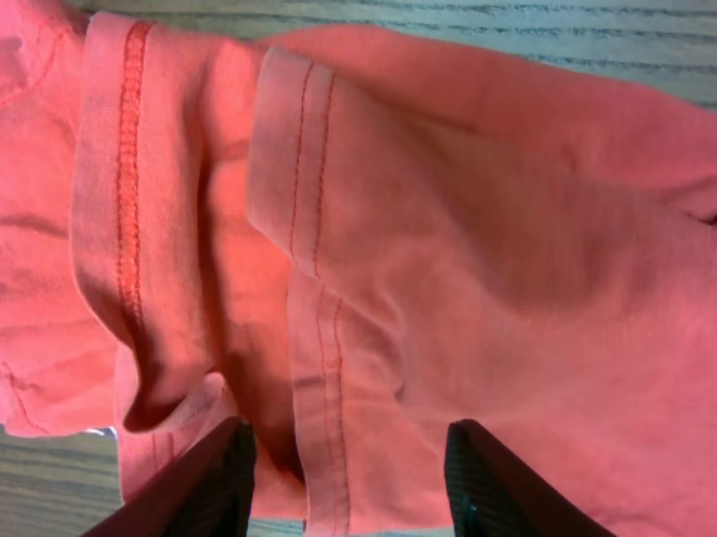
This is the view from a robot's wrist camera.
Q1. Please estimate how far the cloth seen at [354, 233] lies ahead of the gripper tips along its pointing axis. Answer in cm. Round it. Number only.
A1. 7

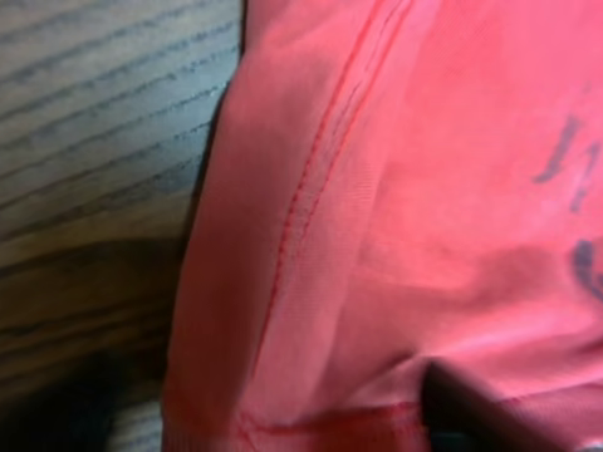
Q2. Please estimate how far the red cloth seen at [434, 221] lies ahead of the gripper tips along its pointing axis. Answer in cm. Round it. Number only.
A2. 3

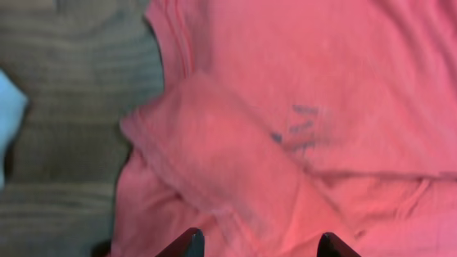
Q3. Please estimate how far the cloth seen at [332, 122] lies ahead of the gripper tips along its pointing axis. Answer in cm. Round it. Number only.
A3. 16

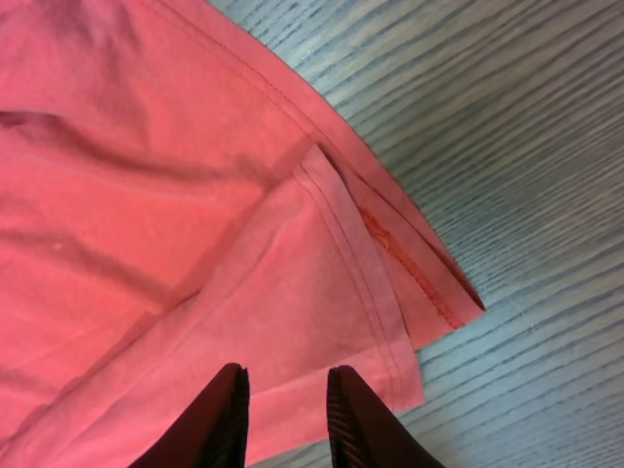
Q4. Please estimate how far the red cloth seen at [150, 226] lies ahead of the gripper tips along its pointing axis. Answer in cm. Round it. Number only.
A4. 15

